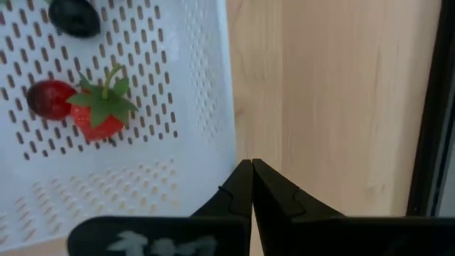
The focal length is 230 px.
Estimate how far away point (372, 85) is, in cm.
21.1
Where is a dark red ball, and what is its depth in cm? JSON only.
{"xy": [48, 99], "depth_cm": 13.8}
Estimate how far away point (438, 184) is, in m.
0.242
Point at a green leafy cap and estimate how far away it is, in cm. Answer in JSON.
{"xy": [99, 113], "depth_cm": 15.0}
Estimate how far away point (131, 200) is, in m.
0.149
